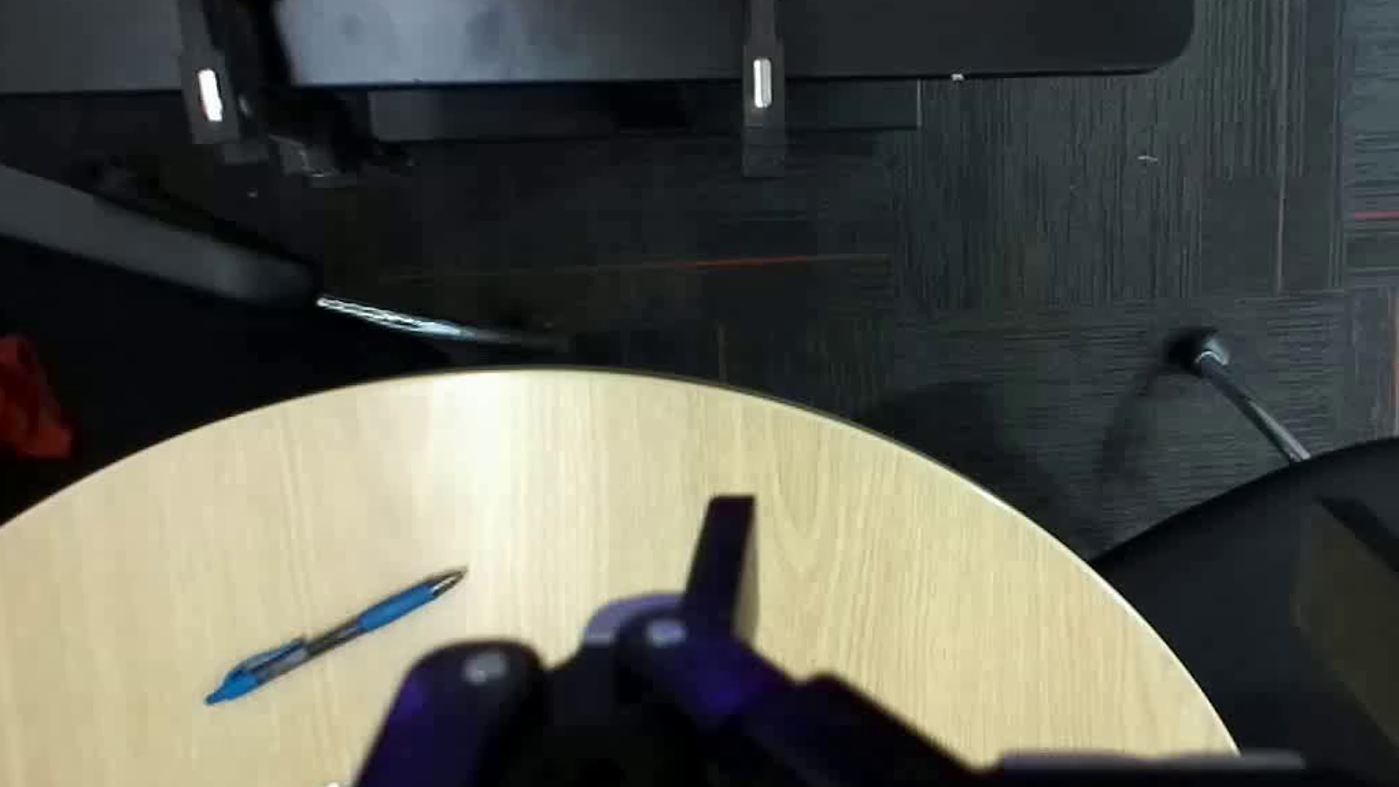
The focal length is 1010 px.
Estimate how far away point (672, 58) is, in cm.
44.2
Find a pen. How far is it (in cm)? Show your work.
Location: (264, 667)
Opposite edges: (209, 694), (464, 569)
Apparent size = √((464 − 209)² + (694 − 569)²) = 284 px
Actual size ≈ 14.9 cm
Depth = focal length × actual size / apparent size = 1010 × 14.9 / 284 = 53.0 cm
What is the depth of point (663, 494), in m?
0.553
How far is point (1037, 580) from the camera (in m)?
0.586
